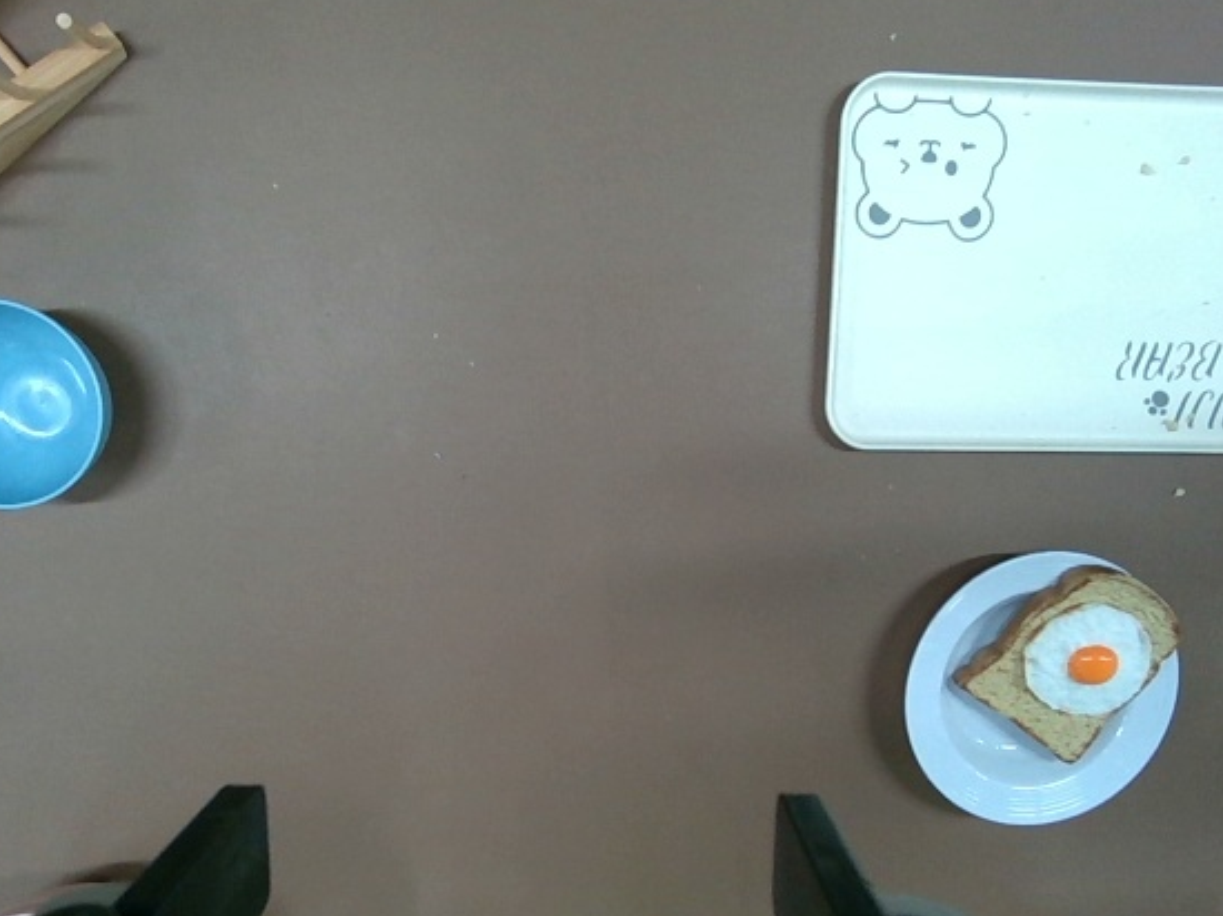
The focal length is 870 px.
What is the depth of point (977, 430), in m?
0.654
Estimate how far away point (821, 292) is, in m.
0.633
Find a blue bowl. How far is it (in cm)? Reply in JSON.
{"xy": [1, 403], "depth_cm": 58.7}
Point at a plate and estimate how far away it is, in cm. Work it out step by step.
Pixel: (1057, 281)
Endpoints: (1053, 451), (1057, 80)
Apparent size = √((1057 - 1053)² + (451 - 80)²) = 371 px
Physical size ≈ 27.1 cm
Depth = focal length × physical size / apparent size = 870 × 27.1 / 371 = 63.5 cm
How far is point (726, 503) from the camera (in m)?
0.651
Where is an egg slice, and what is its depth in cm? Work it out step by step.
Pixel: (1088, 661)
Endpoints: (1026, 660), (1150, 660)
Apparent size = 1150 - 1026 = 124 px
Physical size ≈ 8.3 cm
Depth = focal length × physical size / apparent size = 870 × 8.3 / 124 = 58.2 cm
